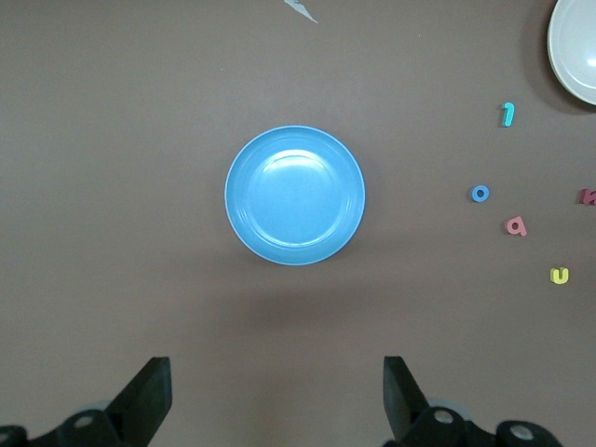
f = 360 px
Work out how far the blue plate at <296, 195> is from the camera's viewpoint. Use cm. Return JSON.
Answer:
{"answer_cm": 52.7}
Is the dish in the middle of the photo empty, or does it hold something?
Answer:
It is empty.
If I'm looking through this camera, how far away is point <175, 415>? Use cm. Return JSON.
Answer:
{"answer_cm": 58.5}
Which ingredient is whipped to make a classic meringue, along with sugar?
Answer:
Egg whites
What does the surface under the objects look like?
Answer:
It is a plain, smooth, greyish-brown surface.
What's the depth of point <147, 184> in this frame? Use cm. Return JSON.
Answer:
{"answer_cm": 52.8}
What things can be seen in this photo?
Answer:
Blue plate, part of a white dish, small colourful characters, white scrap at the top edge, black gripper fingers
